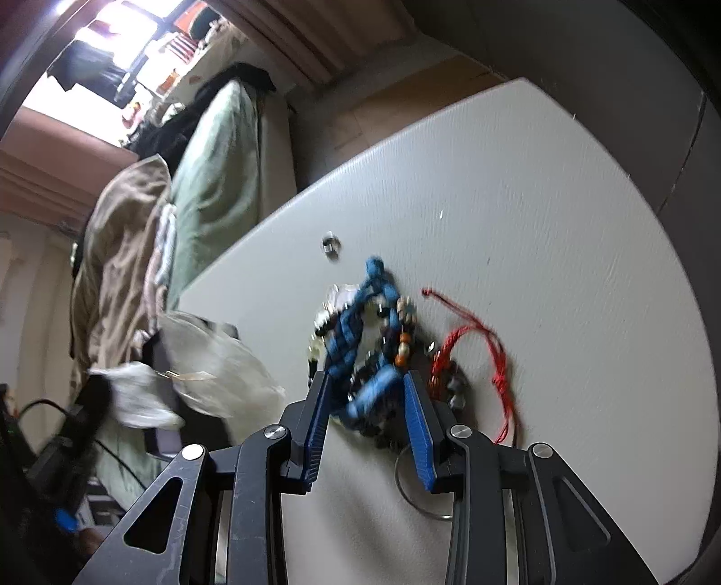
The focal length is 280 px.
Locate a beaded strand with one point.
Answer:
[403, 342]

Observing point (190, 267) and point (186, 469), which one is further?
point (190, 267)

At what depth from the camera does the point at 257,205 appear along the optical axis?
1.843 feet

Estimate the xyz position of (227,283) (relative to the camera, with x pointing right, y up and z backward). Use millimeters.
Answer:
(-131, 25, -243)

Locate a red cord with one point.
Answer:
[500,366]

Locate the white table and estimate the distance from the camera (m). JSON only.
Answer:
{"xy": [563, 234], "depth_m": 0.106}

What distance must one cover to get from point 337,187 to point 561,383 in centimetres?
19.0

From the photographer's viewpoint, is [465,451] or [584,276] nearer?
[465,451]

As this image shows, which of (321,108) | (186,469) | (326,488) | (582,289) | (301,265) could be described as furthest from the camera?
(321,108)

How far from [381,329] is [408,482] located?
81 mm

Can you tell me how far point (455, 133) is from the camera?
14.9 cm

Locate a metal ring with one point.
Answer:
(419,491)

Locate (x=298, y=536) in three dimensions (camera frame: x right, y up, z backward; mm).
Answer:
(-46, -159, -142)

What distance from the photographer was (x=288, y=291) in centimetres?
19.4

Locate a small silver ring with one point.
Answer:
(331, 245)

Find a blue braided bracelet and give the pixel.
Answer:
(361, 333)

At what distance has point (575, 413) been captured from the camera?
0.09 m

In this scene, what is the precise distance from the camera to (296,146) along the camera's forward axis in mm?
1034

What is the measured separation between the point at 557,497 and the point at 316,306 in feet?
0.53

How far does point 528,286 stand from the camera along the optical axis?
0.11 metres

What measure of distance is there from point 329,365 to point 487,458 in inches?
3.42

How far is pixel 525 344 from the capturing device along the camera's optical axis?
109 mm

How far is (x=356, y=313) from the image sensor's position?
14.2 cm
